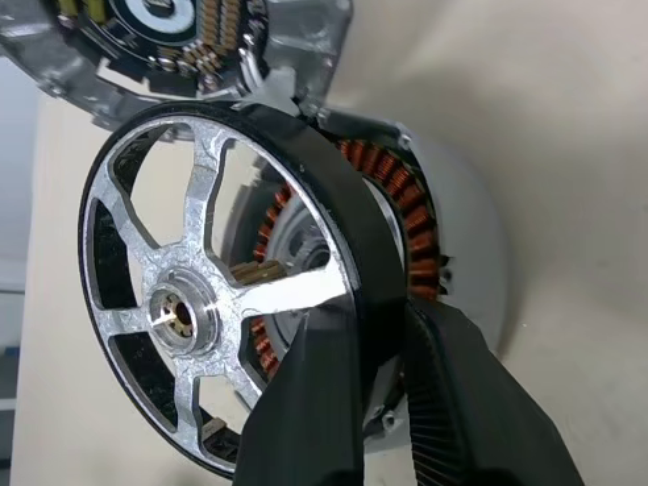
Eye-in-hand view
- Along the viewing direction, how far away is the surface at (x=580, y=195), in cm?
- Depth: 11.6 cm.
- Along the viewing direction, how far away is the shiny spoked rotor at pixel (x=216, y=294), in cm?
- Depth: 10.7 cm.
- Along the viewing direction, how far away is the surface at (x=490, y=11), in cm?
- Depth: 13.9 cm.
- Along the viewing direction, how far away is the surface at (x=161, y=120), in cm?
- Depth: 12.0 cm.
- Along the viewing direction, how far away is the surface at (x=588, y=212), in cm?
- Depth: 11.4 cm.
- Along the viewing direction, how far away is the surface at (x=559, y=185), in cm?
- Depth: 11.9 cm.
